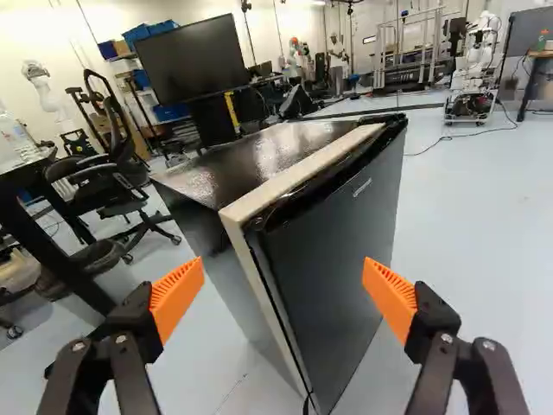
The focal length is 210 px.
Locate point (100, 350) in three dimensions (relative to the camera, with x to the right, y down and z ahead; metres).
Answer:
(-0.092, 0.067, 0.100)

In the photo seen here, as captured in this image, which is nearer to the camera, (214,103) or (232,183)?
(232,183)

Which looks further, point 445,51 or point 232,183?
point 445,51

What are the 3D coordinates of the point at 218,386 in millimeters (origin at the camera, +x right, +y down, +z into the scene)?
(-257, 652, 782)

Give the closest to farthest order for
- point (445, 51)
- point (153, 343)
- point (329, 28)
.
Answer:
1. point (153, 343)
2. point (445, 51)
3. point (329, 28)

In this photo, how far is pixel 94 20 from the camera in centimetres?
299.5

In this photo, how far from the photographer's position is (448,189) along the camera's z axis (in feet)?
5.284

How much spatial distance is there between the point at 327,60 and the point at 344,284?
8.105 meters

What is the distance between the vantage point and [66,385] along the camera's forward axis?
7.9 cm

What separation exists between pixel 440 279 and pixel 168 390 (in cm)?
129.2

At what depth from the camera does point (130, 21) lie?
3343 mm

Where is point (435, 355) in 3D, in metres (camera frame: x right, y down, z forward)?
(0.070, 0.065, 0.095)

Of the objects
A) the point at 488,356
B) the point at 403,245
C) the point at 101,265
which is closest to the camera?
the point at 488,356

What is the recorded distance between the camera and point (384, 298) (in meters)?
0.149

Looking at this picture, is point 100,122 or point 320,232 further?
point 100,122

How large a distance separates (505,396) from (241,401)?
0.914 meters

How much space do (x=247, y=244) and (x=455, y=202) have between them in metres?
1.747

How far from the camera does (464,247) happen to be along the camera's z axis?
113.1 centimetres

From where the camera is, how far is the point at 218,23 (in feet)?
8.147

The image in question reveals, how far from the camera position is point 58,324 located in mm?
1161

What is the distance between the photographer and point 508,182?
152.6cm

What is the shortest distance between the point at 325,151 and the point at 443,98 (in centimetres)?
509.1

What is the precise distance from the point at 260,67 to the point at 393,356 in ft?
23.562
